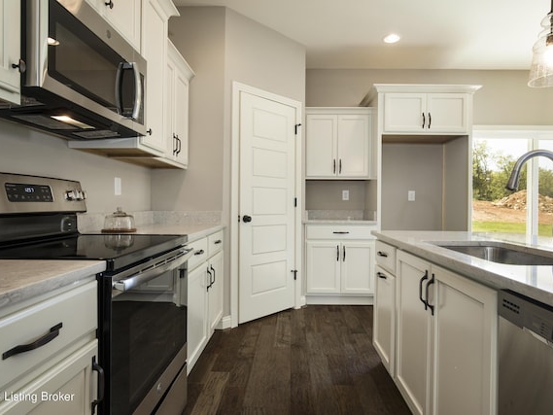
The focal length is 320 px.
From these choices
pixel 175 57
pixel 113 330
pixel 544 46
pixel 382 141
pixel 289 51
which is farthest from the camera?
pixel 382 141

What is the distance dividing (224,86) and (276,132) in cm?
63

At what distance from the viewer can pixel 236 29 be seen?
2855 mm

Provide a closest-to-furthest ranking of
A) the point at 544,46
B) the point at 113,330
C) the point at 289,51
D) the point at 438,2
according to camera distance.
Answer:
the point at 113,330
the point at 544,46
the point at 438,2
the point at 289,51

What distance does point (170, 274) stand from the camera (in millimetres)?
1423

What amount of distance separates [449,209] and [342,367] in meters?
2.50

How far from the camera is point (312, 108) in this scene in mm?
3551

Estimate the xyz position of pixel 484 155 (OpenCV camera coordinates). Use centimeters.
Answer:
(265, -66, 405)

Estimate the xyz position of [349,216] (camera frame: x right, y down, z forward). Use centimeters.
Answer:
(90, 11, 392)

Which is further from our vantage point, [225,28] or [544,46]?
[225,28]

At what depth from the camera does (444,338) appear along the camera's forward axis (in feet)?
3.92

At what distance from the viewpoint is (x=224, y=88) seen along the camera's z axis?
2.76 meters

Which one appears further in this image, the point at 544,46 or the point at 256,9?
the point at 256,9

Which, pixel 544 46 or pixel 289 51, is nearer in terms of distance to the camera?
pixel 544 46

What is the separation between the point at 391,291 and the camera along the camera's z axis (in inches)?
70.8

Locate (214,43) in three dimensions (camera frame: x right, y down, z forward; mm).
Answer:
(-544, -1437, 2780)

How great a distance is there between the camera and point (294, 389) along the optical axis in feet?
6.05

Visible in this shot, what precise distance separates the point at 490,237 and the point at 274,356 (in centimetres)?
155

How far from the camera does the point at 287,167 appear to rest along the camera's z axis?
313 cm

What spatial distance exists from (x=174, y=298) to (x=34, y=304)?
814mm

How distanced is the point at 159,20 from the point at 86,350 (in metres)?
1.97

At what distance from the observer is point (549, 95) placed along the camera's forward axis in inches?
158

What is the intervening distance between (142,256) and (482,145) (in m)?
4.37
